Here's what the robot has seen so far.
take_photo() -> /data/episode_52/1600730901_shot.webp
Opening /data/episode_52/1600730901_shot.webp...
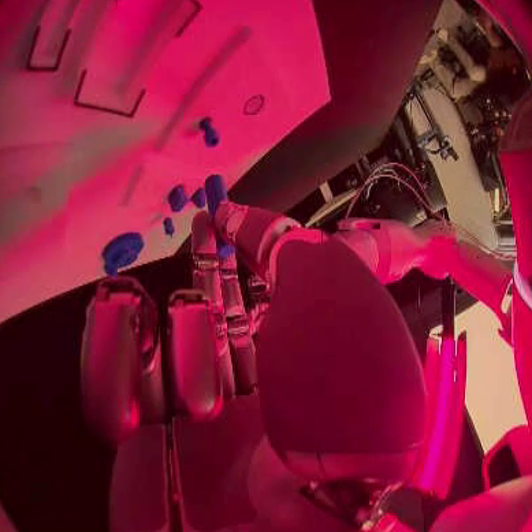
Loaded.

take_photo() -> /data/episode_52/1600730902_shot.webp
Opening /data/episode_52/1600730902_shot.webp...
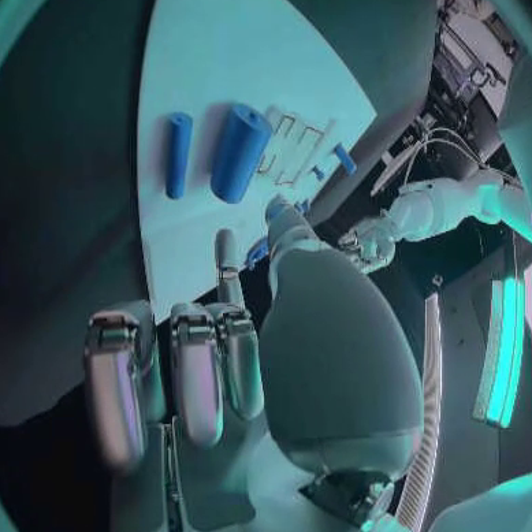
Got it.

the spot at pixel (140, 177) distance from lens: 108 mm.
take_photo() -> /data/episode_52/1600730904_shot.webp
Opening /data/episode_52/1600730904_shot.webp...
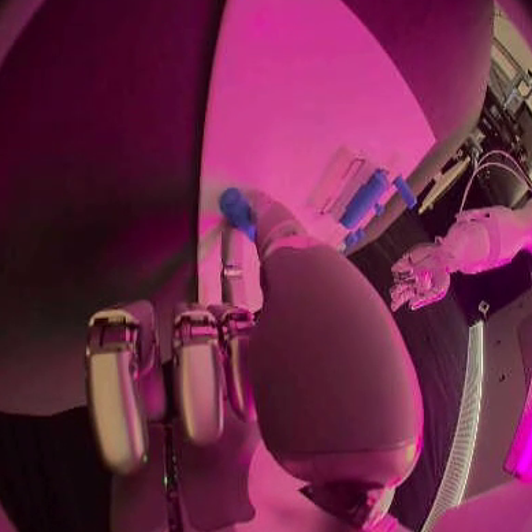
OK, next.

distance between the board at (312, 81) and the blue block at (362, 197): 117 mm.
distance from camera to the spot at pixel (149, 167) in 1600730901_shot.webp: 150 mm.
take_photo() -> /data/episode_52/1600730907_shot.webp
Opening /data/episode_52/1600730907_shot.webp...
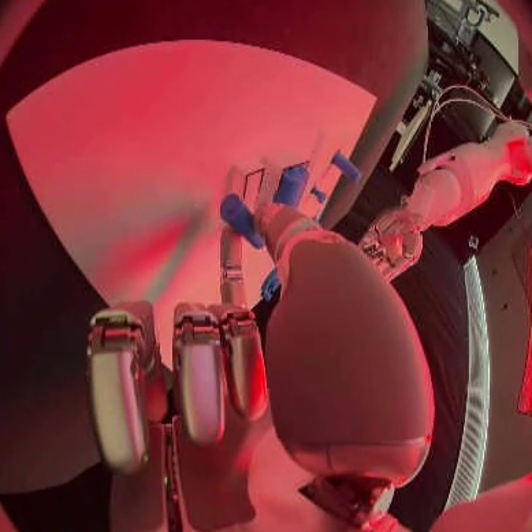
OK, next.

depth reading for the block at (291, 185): 150 mm.
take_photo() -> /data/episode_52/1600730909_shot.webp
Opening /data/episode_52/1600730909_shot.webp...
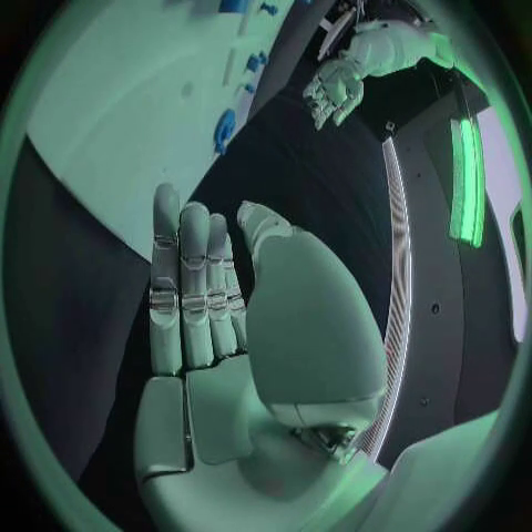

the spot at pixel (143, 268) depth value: 205 mm.
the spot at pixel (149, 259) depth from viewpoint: 211 mm.
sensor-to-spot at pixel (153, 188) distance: 153 mm.
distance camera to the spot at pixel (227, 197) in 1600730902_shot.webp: 153 mm.
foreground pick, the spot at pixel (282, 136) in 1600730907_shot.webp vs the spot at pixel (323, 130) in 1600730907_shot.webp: The spot at pixel (282, 136) in 1600730907_shot.webp.
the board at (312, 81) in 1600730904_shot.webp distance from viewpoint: 82 mm.
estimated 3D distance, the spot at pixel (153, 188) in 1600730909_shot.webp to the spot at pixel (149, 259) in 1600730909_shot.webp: 106 mm.
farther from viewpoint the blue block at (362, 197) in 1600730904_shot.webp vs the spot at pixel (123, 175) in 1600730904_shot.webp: The blue block at (362, 197) in 1600730904_shot.webp.
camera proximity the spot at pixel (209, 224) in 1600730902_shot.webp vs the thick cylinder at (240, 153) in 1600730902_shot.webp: The thick cylinder at (240, 153) in 1600730902_shot.webp.
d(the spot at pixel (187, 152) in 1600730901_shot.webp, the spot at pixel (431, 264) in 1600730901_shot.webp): 539 mm.
